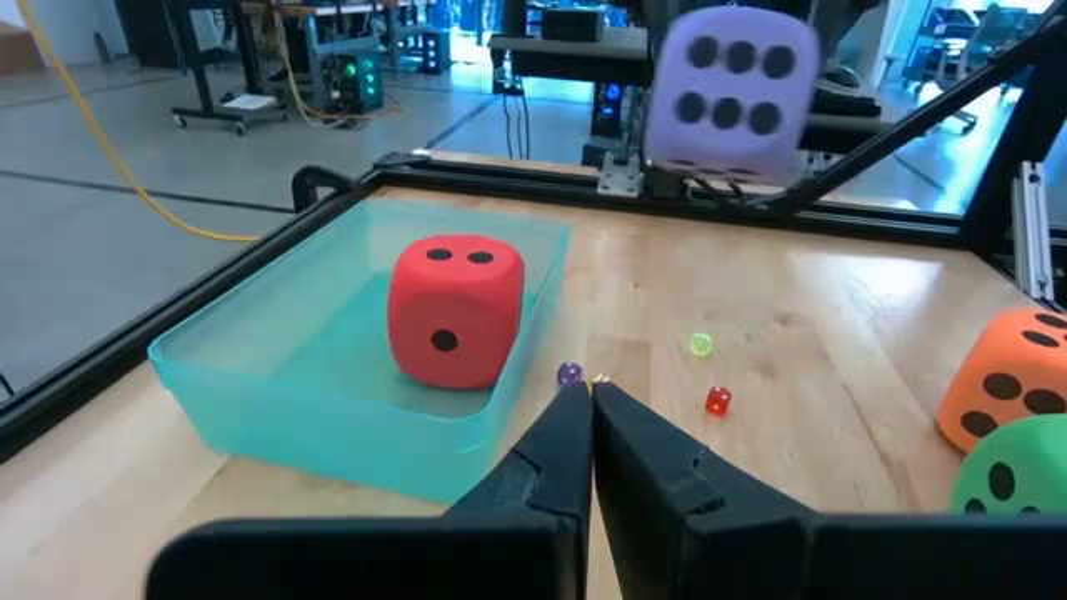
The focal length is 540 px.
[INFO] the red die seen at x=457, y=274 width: 8 centimetres
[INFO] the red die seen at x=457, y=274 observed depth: 32 centimetres
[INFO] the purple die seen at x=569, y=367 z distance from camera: 37 centimetres
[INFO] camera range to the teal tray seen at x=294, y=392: 27 centimetres
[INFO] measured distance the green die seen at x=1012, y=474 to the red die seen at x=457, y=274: 29 centimetres
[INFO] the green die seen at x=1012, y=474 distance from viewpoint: 24 centimetres
